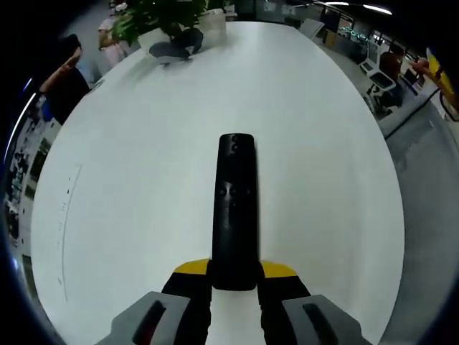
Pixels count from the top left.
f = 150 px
depth at the black remote control (cm) ... 10.6
the black remote control grip opening (cm) ... 3.7
